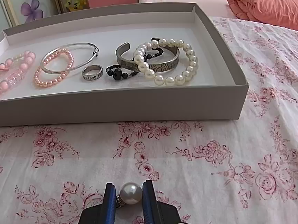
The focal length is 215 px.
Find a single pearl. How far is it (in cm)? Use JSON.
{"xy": [130, 193], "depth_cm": 11.9}
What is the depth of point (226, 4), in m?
1.125
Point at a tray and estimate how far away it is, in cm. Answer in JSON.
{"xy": [95, 113], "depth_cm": 15.7}
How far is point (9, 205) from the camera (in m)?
0.129
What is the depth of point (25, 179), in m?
0.142
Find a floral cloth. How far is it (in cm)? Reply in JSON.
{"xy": [285, 171], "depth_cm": 12.0}
